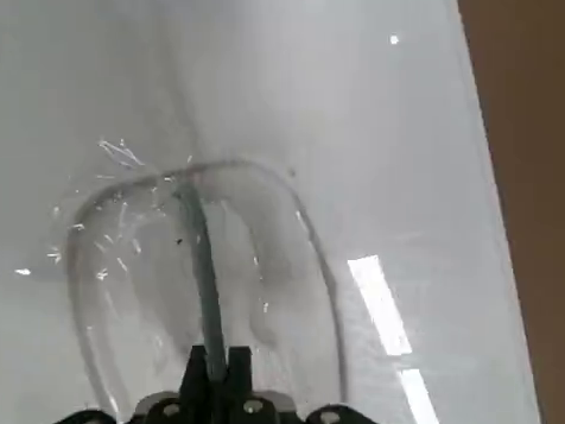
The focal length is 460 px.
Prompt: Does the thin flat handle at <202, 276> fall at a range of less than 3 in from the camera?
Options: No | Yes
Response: No

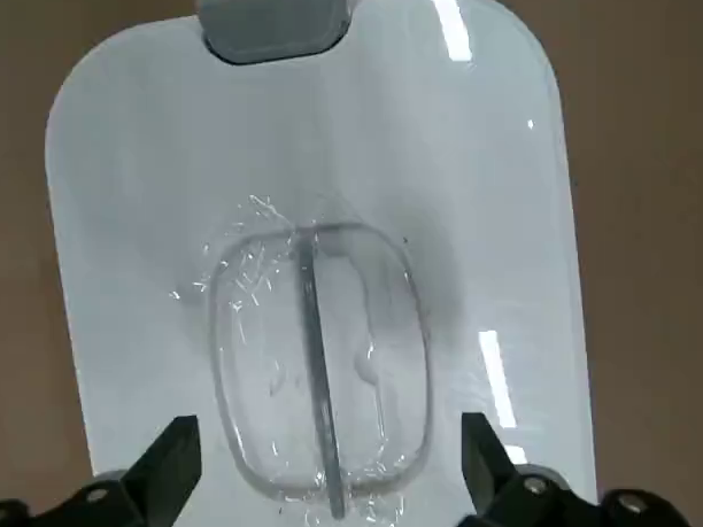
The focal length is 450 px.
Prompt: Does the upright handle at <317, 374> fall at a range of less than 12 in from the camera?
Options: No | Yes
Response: Yes

